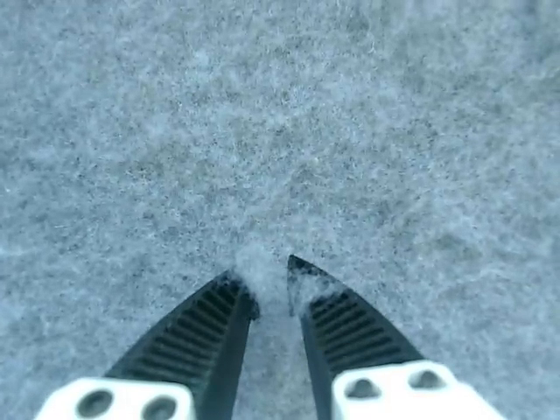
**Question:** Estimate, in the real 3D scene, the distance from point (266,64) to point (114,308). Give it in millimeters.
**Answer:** My estimate is 101 mm.

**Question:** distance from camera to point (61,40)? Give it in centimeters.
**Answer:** Somewhere near 14.7 cm.

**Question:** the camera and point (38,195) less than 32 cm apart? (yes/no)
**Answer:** Yes

